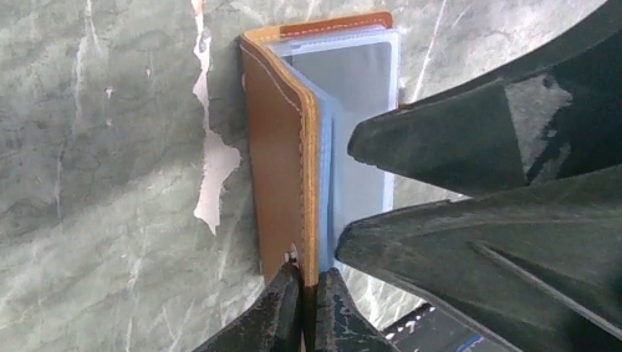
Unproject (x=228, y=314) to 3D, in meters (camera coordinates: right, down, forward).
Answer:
(-0.034, 0.058, 0.223)

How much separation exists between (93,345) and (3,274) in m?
0.043

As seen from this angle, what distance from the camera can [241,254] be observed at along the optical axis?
21.8 centimetres

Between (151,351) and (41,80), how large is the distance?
0.352 ft

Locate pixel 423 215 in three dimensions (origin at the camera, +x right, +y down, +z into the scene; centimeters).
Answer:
(2.9, 1.0, 13.5)

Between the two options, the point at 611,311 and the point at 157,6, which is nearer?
the point at 611,311

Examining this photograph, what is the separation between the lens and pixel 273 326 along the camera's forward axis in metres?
0.096

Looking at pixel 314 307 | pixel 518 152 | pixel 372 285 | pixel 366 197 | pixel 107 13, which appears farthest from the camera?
pixel 372 285

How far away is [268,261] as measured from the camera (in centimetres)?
20.6

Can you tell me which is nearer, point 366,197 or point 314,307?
point 314,307

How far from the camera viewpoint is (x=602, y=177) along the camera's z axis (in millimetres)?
120

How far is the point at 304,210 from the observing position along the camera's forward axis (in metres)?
0.127

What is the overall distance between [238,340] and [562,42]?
0.448ft

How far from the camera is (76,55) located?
0.153m

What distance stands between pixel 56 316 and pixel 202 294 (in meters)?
0.055

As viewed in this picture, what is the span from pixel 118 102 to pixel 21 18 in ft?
0.110

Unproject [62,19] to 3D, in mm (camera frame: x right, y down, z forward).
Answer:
(-66, -41, 148)

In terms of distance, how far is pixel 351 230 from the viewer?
5.56 inches

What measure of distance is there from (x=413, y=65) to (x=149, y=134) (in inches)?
5.21

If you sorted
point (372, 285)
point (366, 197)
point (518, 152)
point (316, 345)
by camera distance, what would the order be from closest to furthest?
point (316, 345)
point (518, 152)
point (366, 197)
point (372, 285)

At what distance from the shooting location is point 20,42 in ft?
0.469

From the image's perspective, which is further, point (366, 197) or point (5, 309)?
point (366, 197)

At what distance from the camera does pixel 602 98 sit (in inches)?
6.47
